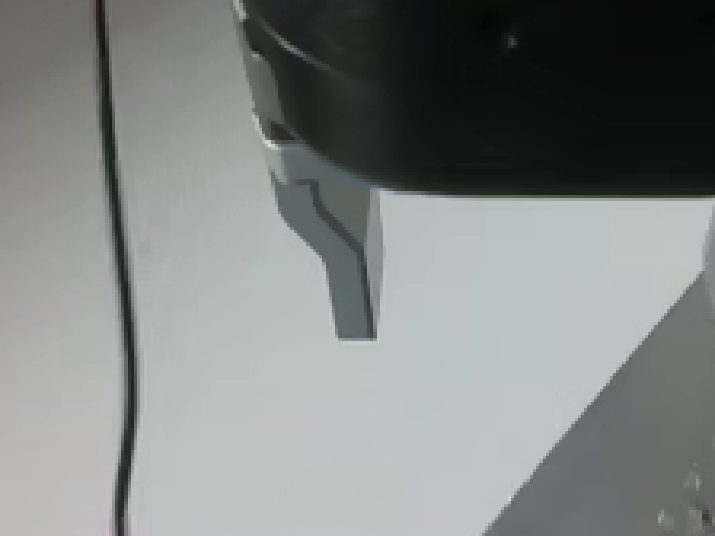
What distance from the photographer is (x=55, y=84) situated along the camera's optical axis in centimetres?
173.2

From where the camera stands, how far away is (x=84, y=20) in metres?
1.851

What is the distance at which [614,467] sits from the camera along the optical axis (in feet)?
1.168

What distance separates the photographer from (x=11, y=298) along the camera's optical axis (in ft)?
4.463

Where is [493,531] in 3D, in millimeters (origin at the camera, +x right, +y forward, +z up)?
(49, 346, -95)

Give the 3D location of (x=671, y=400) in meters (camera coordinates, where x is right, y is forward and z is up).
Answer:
(0.124, 0.373, -0.053)

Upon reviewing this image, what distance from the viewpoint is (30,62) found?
5.860 feet

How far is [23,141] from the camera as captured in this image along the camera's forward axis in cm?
163.3

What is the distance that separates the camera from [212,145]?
145.2 cm

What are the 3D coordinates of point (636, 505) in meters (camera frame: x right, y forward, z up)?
(0.101, 0.345, -0.087)

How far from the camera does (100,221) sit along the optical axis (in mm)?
1449

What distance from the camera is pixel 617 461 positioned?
1.174ft
